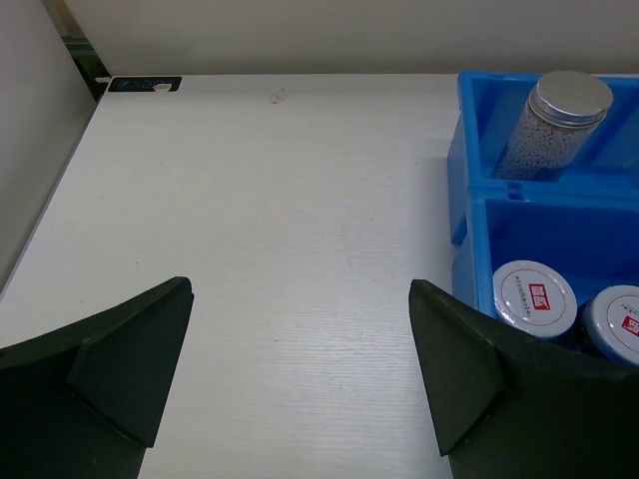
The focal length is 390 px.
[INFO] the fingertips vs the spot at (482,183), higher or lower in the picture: Lower.
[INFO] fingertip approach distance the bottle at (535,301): 65 millimetres.
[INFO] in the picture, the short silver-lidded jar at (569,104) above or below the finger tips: Above.
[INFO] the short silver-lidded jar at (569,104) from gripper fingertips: 293 millimetres.
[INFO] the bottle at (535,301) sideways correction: Right by 167 millimetres.
